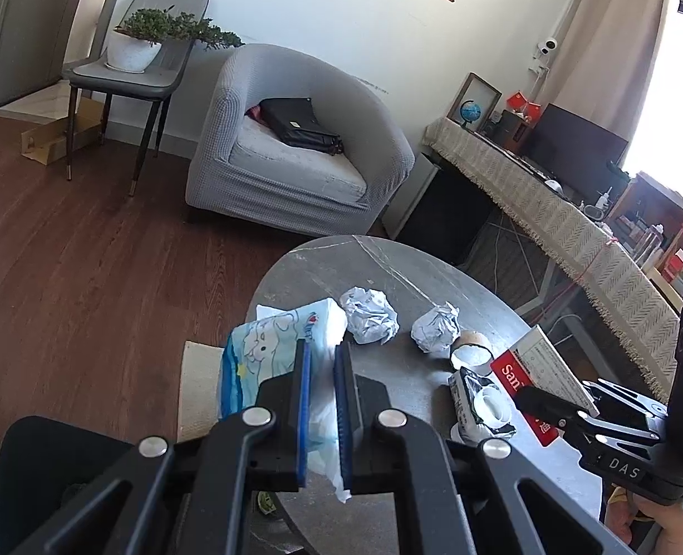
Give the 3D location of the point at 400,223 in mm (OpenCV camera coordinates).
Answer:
(305, -276, 1733)

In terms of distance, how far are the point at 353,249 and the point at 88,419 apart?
632 mm

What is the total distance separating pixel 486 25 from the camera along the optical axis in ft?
4.281

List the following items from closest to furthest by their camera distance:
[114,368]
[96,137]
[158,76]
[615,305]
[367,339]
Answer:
[367,339], [114,368], [615,305], [158,76], [96,137]

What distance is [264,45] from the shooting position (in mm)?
1131

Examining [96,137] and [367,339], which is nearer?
[367,339]

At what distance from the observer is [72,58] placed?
1628mm

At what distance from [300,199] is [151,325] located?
2.025ft

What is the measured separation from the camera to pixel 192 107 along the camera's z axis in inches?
52.30

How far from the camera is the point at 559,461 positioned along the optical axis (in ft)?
0.938

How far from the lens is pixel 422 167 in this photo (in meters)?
1.639

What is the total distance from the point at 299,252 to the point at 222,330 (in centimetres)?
60.7

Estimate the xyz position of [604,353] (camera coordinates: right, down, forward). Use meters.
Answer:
(0.956, 0.284, 0.944)

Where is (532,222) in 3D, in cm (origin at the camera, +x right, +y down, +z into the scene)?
(67.6, -18.5, 106.2)

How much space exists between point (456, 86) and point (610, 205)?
1.000 m

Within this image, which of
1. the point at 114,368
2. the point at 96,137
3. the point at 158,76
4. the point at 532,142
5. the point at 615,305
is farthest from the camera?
the point at 532,142

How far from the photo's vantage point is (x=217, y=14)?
1.085m

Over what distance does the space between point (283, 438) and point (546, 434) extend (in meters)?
0.187

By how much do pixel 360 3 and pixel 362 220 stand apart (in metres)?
1.032

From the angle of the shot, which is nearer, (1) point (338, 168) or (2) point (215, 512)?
(2) point (215, 512)

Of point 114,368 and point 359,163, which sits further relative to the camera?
point 359,163

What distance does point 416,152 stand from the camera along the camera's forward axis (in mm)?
1723

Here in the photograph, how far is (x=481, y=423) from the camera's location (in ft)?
0.799
